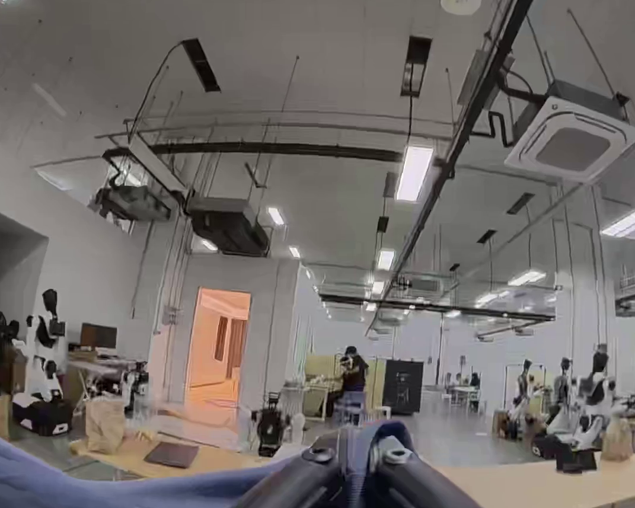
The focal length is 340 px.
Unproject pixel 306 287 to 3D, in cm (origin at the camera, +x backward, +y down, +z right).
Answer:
(-715.5, 70.1, -24.4)

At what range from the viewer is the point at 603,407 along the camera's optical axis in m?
2.565

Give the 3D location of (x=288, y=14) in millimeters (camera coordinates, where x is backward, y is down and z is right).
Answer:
(-3679, -3090, -454)

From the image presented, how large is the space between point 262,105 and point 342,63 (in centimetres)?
166.6

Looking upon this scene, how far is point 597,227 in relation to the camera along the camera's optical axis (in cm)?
520.0

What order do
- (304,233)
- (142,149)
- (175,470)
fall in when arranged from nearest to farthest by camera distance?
(175,470)
(142,149)
(304,233)

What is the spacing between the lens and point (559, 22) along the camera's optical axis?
2.829m

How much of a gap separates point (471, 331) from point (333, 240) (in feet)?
14.338

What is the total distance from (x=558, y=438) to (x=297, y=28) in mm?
6662

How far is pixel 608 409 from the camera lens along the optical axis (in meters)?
2.511

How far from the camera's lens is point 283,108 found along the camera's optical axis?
5.478 metres

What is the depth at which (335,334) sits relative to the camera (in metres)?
7.988

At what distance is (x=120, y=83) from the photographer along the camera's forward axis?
497.1cm

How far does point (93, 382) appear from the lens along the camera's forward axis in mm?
3613

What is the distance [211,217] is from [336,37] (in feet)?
10.944

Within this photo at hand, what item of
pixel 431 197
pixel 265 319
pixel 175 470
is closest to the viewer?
pixel 175 470

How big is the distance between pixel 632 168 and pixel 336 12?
238.38 inches

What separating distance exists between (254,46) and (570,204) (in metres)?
6.449

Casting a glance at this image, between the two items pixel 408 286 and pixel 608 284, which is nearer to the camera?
pixel 608 284

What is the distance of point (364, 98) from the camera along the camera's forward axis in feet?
16.392

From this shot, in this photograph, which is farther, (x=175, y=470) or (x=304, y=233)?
(x=304, y=233)

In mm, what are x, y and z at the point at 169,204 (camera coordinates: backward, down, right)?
(-6248, -1011, -2904)

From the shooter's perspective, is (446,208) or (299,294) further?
(446,208)
